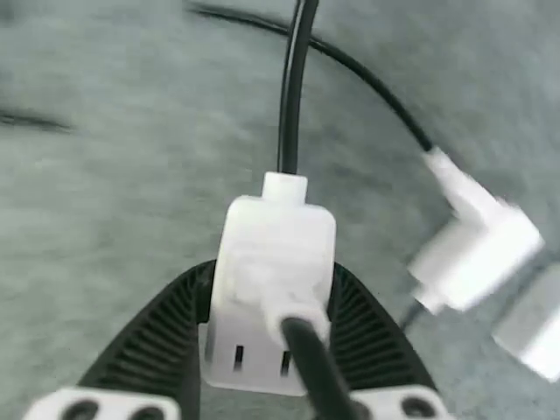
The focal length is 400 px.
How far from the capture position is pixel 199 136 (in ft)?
0.58

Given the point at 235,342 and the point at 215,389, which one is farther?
the point at 215,389

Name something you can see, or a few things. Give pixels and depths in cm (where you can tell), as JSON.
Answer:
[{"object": "black cord", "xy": [293, 87]}, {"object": "white angled plug", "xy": [477, 249], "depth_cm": 16.7}]

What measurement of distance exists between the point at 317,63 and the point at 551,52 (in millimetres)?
109

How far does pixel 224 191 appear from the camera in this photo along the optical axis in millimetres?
181

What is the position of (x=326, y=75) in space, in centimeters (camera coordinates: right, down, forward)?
(2.3, -5.8, 17.6)

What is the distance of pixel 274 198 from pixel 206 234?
3.12 inches

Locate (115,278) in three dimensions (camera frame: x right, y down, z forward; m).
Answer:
(-0.074, 0.034, 0.184)

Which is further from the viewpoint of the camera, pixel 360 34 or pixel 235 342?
pixel 360 34

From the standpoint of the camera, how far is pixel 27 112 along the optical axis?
0.17 meters

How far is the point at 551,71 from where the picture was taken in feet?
0.60

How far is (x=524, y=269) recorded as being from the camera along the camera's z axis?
0.20 meters

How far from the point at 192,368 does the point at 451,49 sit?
17.0 centimetres

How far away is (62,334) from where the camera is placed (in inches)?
7.31

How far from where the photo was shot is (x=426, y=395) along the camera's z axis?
0.07 m

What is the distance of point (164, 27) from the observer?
16.9 cm

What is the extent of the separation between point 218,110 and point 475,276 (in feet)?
0.43

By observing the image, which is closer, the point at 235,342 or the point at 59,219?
the point at 235,342
